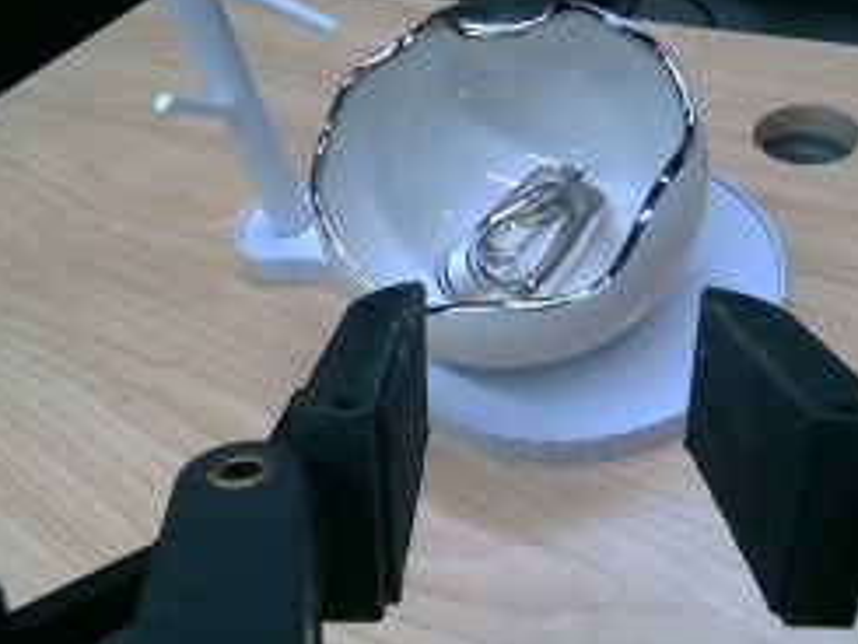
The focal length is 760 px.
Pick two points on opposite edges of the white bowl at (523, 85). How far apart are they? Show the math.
Physical span ≈ 13.0 cm
Opposite edges: (313, 182), (705, 182)
Apparent span = 705 - 313 = 392 px
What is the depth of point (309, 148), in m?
0.438
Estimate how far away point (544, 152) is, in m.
0.320
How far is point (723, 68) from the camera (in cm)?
41.9
